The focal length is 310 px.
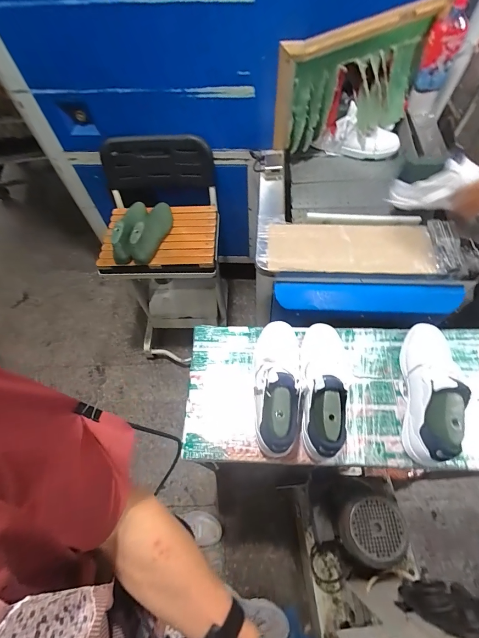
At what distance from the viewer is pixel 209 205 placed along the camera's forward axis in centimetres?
114.8

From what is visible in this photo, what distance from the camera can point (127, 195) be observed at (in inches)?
45.78

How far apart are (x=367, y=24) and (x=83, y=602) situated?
1306 millimetres

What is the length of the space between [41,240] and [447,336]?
201.0 centimetres

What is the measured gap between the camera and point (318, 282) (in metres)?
0.831

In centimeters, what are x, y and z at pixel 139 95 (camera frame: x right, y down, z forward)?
(-30.0, -67.3, 93.1)

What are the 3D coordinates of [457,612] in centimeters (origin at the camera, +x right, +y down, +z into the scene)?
(37.2, 50.1, 52.9)

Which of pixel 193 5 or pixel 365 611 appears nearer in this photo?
pixel 365 611

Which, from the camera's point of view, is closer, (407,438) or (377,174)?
(407,438)

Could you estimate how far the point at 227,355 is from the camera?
0.774 meters

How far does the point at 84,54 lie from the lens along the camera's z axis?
89.9 cm

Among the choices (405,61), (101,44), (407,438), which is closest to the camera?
(407,438)

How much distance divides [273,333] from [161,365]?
907 mm

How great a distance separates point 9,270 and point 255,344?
159.3cm

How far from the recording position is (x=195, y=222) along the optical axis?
1.101 meters

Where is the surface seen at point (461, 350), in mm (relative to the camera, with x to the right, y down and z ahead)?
(541, 77, 754)

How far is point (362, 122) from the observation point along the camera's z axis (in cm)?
98.7

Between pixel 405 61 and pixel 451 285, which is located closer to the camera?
pixel 451 285

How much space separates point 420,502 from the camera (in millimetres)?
1231

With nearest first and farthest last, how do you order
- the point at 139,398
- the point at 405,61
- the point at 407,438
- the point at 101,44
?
1. the point at 407,438
2. the point at 101,44
3. the point at 405,61
4. the point at 139,398

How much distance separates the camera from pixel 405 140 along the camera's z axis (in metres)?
1.067

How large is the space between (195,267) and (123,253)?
8.89 inches

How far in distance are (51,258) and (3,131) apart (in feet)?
2.750
